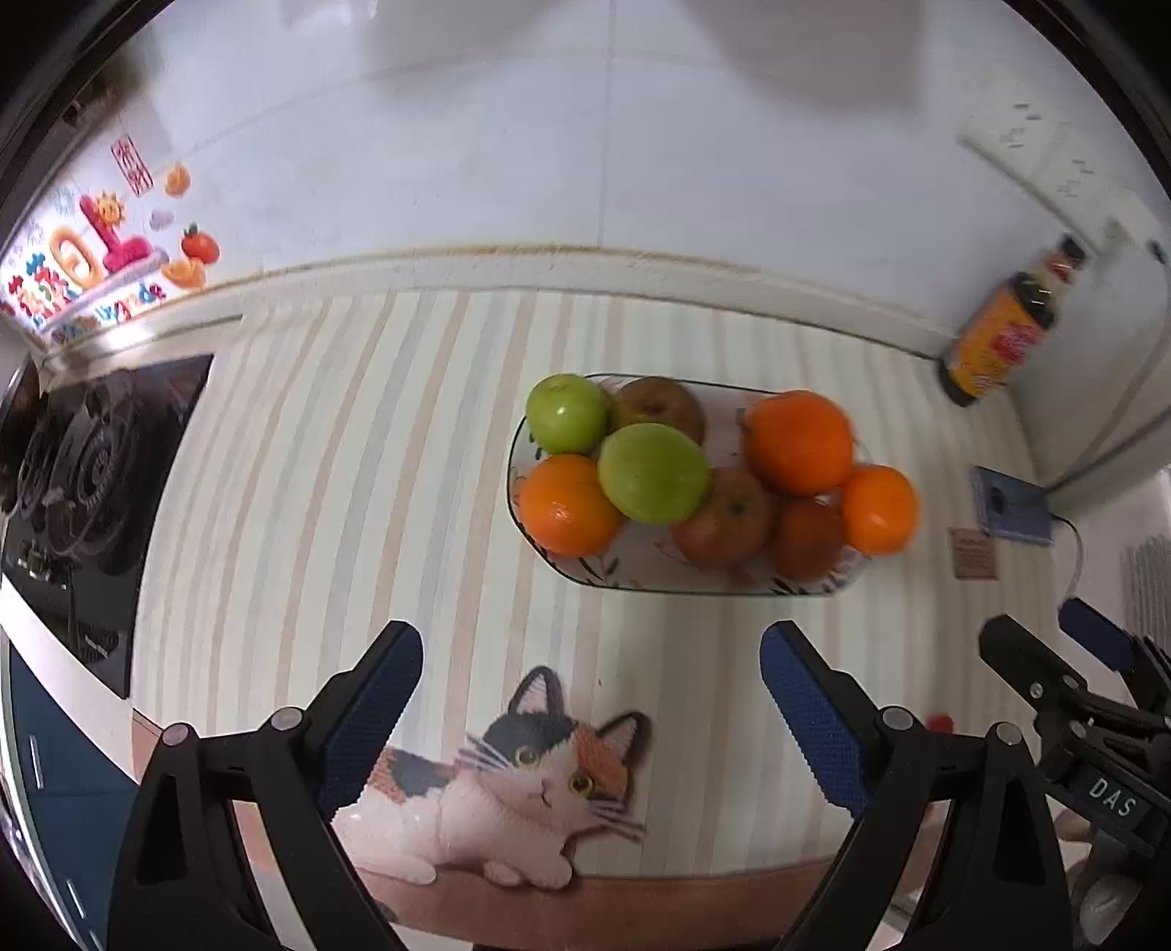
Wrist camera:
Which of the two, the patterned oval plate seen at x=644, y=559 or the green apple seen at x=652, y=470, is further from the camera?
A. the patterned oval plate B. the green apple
A.
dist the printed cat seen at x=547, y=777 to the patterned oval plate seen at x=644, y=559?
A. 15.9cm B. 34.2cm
A.
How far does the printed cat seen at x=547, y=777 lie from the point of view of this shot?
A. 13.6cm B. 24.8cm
B.
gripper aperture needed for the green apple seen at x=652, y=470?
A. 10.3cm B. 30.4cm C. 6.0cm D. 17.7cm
C.
